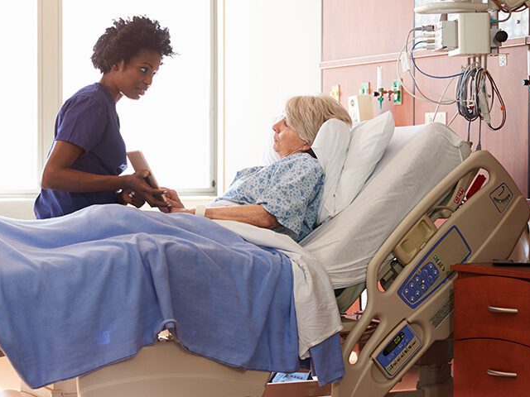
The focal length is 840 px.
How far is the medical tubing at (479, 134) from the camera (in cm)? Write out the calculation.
Edges: (479, 119), (478, 151)
Physical size ≈ 13.2 cm
Size in pixels = √((479 - 478)² + (151 - 119)²) = 32 px
Distance = focal length · physical size / size in pixels = 840 · 13.2 / 32 = 346.5 cm
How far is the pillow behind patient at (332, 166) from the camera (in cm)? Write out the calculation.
Edges: (344, 121), (318, 223)
Physical size ≈ 36.0 cm
Size in pixels = √((344 - 318)² + (223 - 121)²) = 105 px
Distance = focal length · physical size / size in pixels = 840 · 36.0 / 105 = 288.0 cm
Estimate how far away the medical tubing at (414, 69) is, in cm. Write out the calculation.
Edges: (432, 25), (432, 103)
Physical size ≈ 34.9 cm
Size in pixels = 103 - 25 = 78 px
Distance = focal length · physical size / size in pixels = 840 · 34.9 / 78 = 375.8 cm
